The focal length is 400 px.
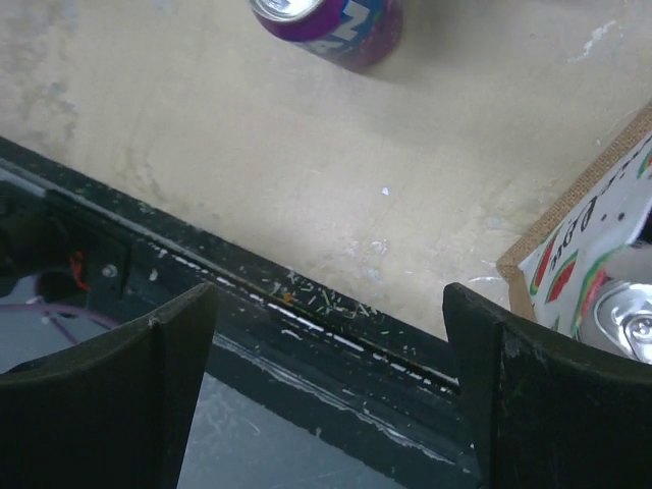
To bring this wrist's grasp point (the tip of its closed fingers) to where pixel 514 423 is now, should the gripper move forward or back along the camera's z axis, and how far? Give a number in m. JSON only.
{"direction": "back", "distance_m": 0.058}

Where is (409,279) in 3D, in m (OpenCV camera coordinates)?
(0.062, 0.024, 0.325)

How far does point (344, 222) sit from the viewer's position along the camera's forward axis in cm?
33.1

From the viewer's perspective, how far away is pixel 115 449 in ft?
0.264

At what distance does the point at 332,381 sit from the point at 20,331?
446 millimetres

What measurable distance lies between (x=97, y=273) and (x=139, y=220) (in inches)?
3.35

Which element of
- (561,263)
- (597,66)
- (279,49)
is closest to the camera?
(561,263)

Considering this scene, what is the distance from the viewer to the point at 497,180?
0.282 metres

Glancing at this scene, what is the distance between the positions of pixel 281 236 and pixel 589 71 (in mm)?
254

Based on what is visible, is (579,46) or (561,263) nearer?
(561,263)

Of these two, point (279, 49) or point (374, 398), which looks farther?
point (374, 398)

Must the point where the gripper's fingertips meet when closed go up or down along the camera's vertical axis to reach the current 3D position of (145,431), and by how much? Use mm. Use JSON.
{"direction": "down", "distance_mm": 27}

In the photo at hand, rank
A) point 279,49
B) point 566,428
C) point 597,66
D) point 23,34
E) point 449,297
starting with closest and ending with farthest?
point 566,428
point 449,297
point 597,66
point 279,49
point 23,34

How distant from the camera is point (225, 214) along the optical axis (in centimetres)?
37.1

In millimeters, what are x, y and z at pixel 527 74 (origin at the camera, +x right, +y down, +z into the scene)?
(127, -115, 259)

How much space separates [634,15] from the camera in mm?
233

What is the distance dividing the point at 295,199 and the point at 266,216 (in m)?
0.034

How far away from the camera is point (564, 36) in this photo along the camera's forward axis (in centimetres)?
24.7

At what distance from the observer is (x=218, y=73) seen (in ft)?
1.105

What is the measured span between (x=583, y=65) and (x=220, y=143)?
27.8 centimetres

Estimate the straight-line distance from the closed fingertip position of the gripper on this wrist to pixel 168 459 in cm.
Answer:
7.3

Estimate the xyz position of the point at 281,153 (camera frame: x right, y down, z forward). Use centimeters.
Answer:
(-4.3, -8.1, 33.5)

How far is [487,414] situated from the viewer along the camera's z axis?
10.8cm

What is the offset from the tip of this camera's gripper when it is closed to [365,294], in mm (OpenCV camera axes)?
(29, 23, 193)

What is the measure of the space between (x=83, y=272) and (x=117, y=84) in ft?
0.686

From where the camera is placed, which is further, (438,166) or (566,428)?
(438,166)

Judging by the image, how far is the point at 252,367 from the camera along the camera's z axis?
39.8 centimetres
